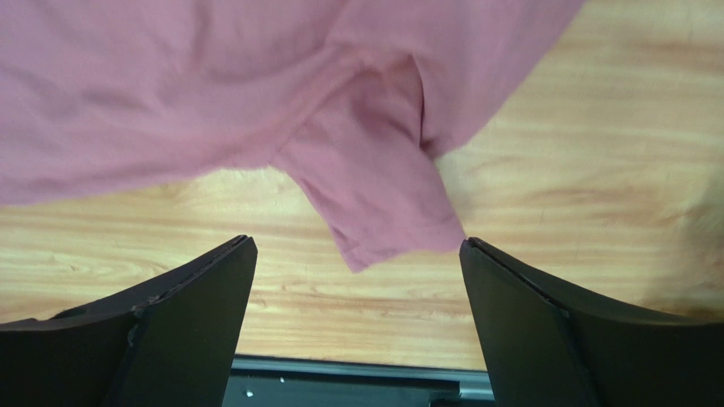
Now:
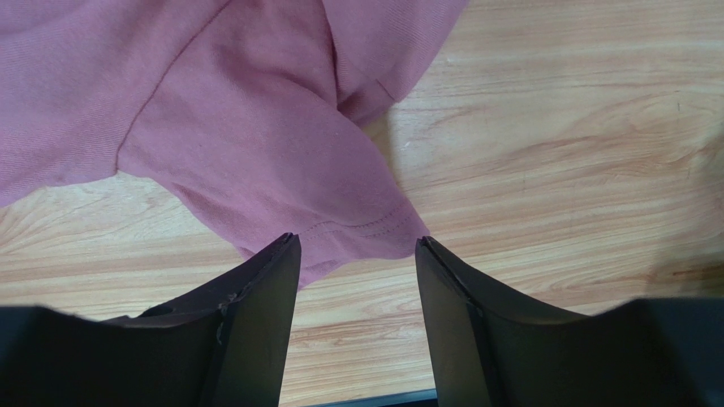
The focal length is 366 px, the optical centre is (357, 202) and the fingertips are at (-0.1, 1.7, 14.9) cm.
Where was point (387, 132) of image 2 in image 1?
[448, 167]
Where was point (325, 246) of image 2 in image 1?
[392, 237]
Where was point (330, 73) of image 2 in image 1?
[418, 125]
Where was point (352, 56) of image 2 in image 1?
[433, 115]
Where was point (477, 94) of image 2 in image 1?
[514, 149]
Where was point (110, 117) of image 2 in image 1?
[275, 132]
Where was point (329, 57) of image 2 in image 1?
[419, 114]
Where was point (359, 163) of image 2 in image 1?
[427, 185]
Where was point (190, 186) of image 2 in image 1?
[314, 183]
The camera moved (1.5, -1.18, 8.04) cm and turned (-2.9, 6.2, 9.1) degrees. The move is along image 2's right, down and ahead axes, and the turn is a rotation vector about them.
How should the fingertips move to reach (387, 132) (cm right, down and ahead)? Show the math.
Same point in image 1: (448, 167)
Lens distortion: small, but there's too little parallax to triangulate reliably
Depth ≈ 17.1 cm
Right of the camera = (x - centre x) * depth / focal length = (387 - 357) * 17.1 / 366 = 1.4 cm
Down from the camera = (y - centre y) * depth / focal length = (132 - 202) * 17.1 / 366 = -3.3 cm
From the fingertips = (right, down, depth) - fingertips = (1.4, -3.3, 17.1) - (-0.1, 1.7, 14.9) = (1.5, -5.0, 2.2) cm
Would closing now pinch that exact spot? no
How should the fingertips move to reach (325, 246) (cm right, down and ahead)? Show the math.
Same point in image 1: (392, 237)
Lens distortion: small
Without the rotation = (392, 237) rotated by (2.9, -6.2, -9.1) degrees = (356, 216)
Shift in x = 356 - 325 = 31 px
Pixels from centre = 356 - 357 = -1 px
Depth = (focal length * move right - pixels from centre * move ahead) / shift = (366 * 1.5 - (-1) * 8.04) / 31 = (549 - (-8.04)) / 31 = 557.04 / 31 = 18.0 cm
Right of the camera = (x - centre x) * depth / focal length = (325 - 357) * 18.0 / 366 = -1.6 cm
Down from the camera = (y - centre y) * depth / focal length = (246 - 202) * 18.0 / 366 = 2.2 cm
From the fingertips = (right, down, depth) - fingertips = (-1.6, 2.2, 18.0) - (-0.1, 1.7, 14.9) = (-1.5, 0.5, 3.1) cm
Would closing now pinch that exact spot? no
